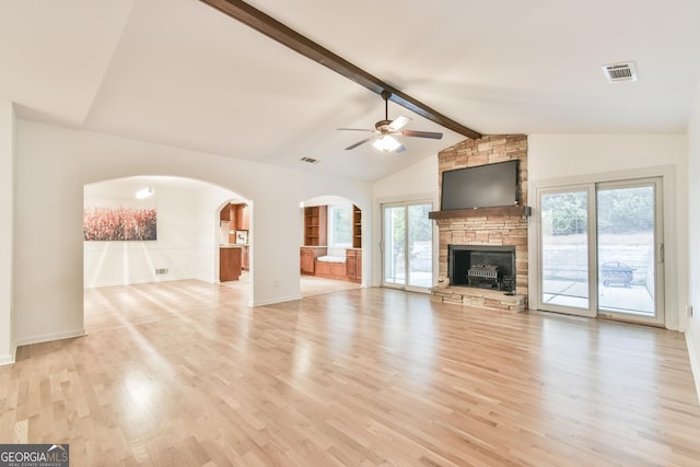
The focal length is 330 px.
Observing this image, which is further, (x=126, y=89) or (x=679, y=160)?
(x=679, y=160)

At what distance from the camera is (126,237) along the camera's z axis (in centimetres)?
877

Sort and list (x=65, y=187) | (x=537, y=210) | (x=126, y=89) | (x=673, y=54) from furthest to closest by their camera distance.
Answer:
(x=537, y=210) > (x=65, y=187) > (x=126, y=89) > (x=673, y=54)

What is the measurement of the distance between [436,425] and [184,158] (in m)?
5.14

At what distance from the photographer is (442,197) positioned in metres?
6.99

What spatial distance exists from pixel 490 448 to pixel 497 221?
196 inches

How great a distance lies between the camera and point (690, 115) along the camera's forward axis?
368 cm

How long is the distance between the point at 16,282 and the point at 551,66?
20.9 ft

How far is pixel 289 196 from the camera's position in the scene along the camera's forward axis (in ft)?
22.1

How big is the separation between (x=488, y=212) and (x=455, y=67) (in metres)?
3.29

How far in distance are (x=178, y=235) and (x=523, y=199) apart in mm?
9142

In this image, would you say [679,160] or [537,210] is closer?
[679,160]

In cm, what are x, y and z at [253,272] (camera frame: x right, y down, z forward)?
(-183, 74, 614)

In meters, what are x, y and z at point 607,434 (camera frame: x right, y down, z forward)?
(1.71, 1.33, 2.15)

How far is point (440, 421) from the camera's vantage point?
7.63 feet

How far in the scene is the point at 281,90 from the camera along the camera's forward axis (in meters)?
3.98

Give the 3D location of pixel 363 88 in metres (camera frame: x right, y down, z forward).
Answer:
(0.17, -1.83, 4.09)

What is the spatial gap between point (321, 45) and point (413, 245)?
212 inches

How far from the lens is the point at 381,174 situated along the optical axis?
26.1 ft

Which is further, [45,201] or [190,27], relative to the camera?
[45,201]

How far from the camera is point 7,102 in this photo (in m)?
3.40

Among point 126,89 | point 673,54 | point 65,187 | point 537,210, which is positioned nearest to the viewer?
point 673,54

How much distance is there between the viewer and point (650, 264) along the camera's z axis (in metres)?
4.76
